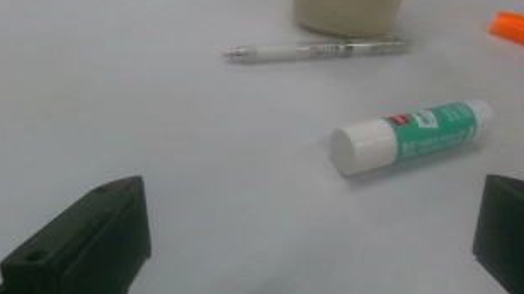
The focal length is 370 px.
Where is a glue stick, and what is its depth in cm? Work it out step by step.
Pixel: (376, 143)
Endpoints: (407, 114), (417, 156)
Span in pixels = sqrt((417 - 407)^2 + (156 - 114)^2) = 43 px
True span: about 2.3 cm
Distance = focal length * true span / span in pixels = 370 * 2.3 / 43 = 19.8 cm
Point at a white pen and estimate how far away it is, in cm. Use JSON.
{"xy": [318, 50], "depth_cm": 26.9}
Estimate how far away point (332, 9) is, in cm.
27.6
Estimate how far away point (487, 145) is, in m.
0.230
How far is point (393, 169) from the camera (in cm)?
20.7
